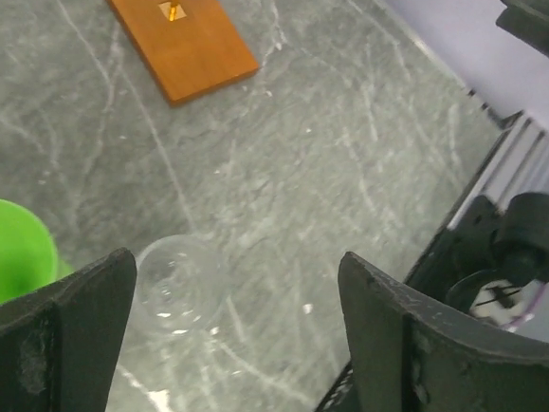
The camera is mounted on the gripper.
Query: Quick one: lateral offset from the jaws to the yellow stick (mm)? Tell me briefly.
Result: Around 84mm to the left.
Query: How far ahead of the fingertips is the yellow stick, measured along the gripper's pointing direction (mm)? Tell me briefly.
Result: Around 398mm forward.
